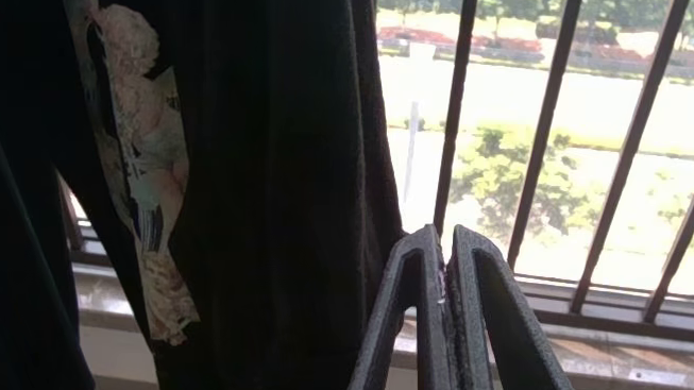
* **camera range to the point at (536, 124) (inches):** 38.8
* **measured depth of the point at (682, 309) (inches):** 46.1
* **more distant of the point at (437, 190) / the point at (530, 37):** point at (437, 190)
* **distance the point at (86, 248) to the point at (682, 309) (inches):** 41.9
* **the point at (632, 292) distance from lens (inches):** 46.7
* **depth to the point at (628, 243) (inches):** 44.1
